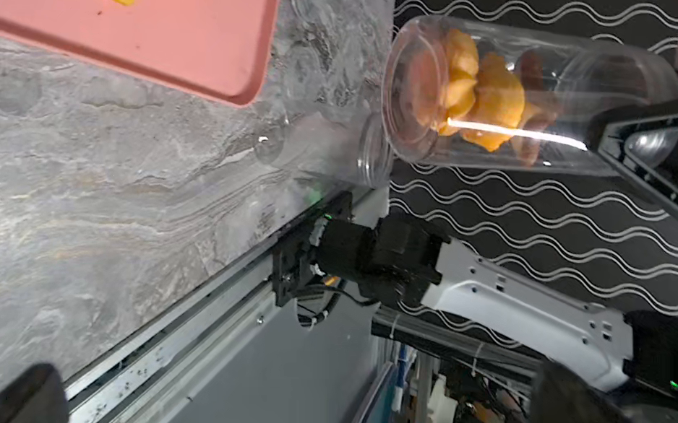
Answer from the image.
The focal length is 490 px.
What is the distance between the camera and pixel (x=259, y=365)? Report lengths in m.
0.535m

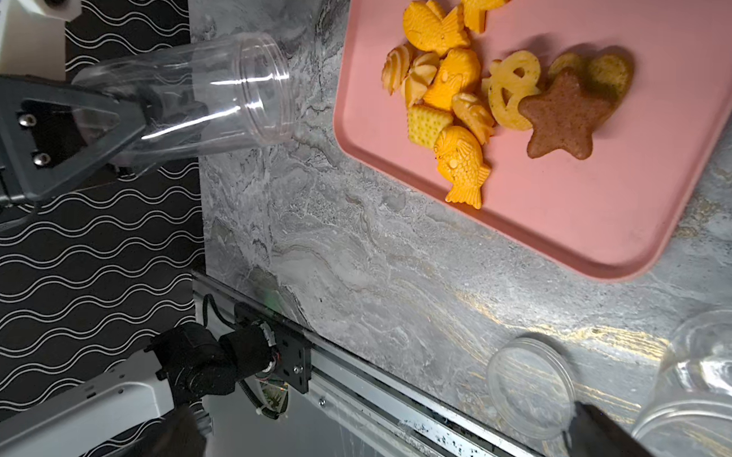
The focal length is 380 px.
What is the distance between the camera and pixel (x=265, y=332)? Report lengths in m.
0.561m

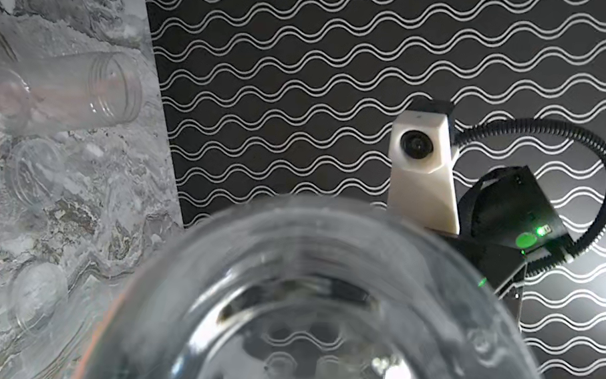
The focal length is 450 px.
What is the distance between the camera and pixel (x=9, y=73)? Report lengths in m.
0.428m

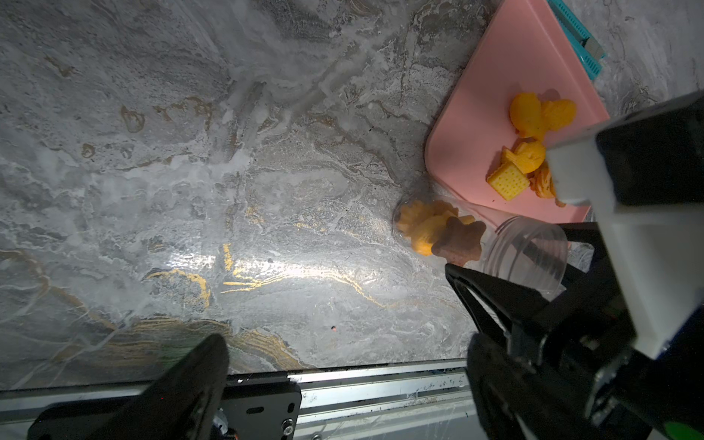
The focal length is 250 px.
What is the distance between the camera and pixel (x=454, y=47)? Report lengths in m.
0.251m

